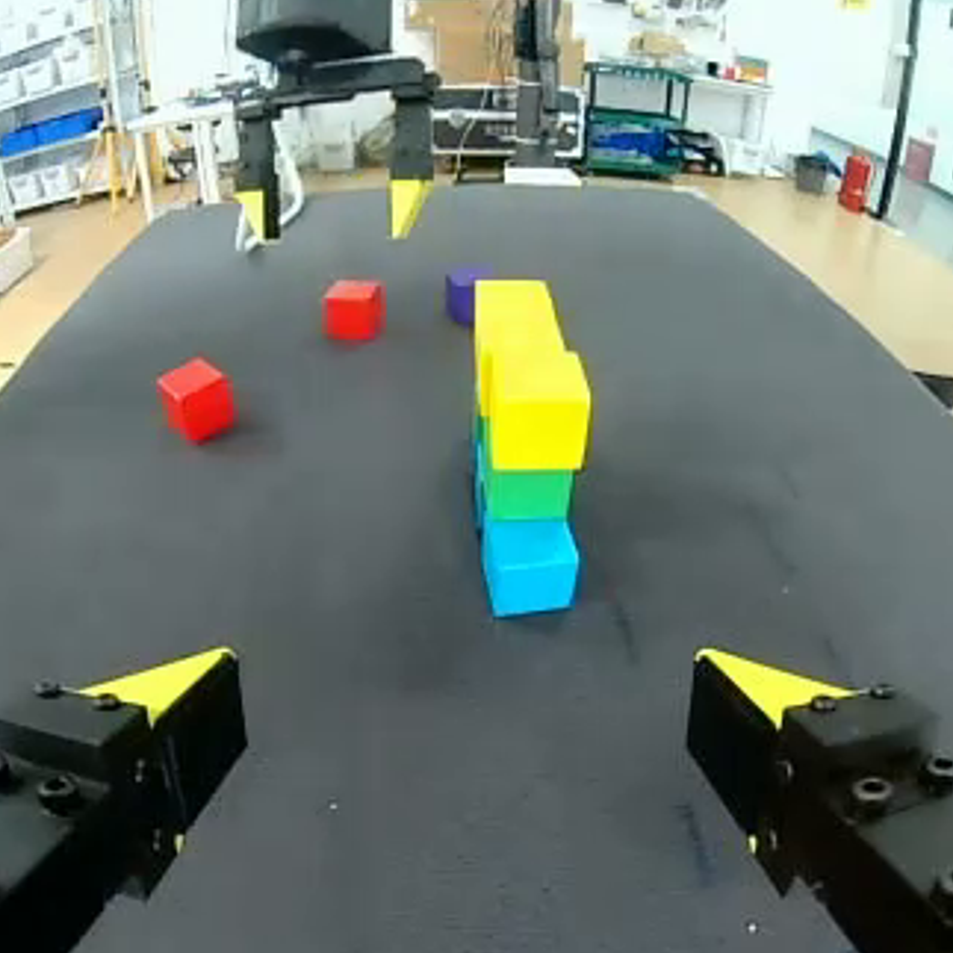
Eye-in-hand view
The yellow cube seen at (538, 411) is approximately 31 millimeters in width.
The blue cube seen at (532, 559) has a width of 33 millimeters.
